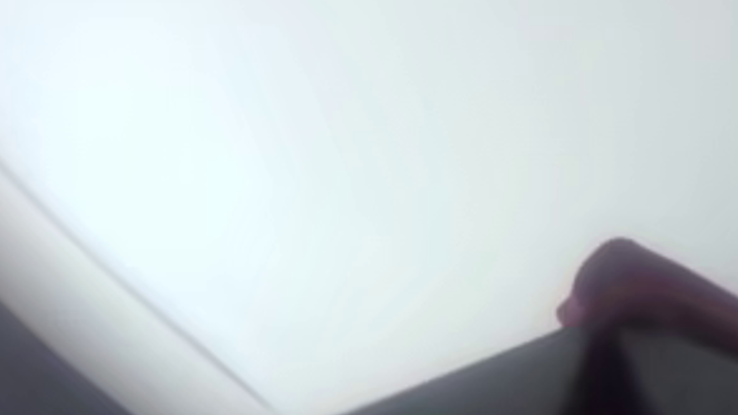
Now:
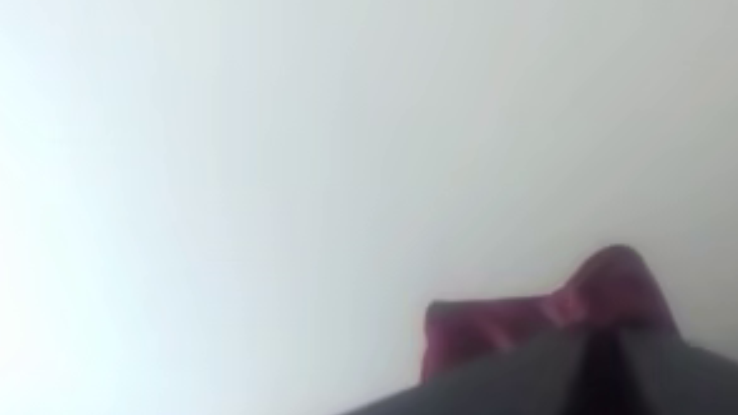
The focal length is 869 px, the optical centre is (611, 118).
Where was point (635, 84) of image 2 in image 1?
out of view
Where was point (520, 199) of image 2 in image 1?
out of view
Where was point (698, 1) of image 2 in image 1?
out of view
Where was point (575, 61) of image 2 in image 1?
out of view
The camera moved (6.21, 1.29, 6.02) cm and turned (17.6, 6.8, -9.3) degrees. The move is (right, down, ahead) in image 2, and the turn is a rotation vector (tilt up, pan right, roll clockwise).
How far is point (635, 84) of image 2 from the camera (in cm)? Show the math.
Same point in image 1: out of view, so can't triangulate
Depth ≈ 49.6 cm
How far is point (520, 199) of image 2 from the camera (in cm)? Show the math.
Same point in image 1: out of view, so can't triangulate
Depth ≈ 53.8 cm
